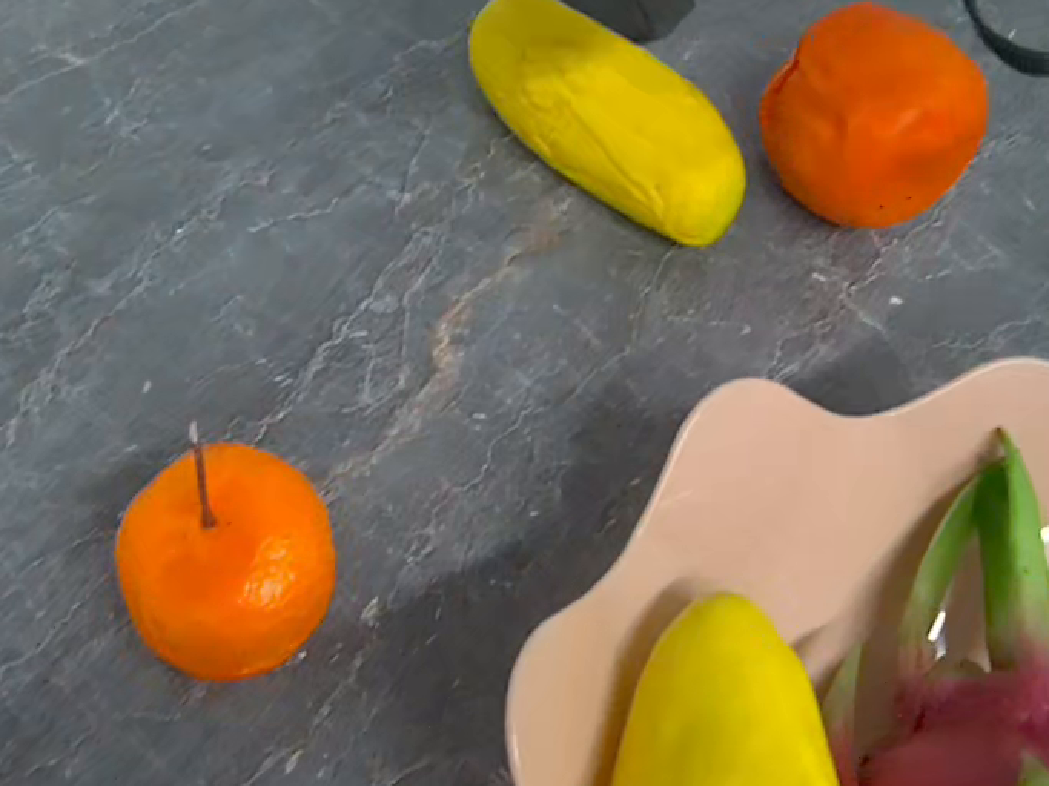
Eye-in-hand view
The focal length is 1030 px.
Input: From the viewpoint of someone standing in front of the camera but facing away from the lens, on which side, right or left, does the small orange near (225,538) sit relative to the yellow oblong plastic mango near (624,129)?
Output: left
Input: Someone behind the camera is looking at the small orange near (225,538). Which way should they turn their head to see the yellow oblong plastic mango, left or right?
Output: right
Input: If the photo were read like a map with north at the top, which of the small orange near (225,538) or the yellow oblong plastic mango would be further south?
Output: the small orange
